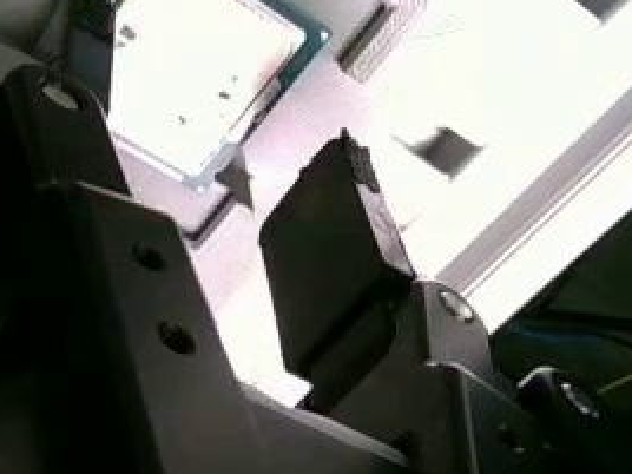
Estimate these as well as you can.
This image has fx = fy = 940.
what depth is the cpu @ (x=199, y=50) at 0.155 metres
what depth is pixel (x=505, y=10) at 0.183 metres
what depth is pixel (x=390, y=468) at 0.099 metres
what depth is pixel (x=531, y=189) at 0.208 metres
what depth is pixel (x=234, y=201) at 0.174 metres
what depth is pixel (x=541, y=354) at 1.372 metres
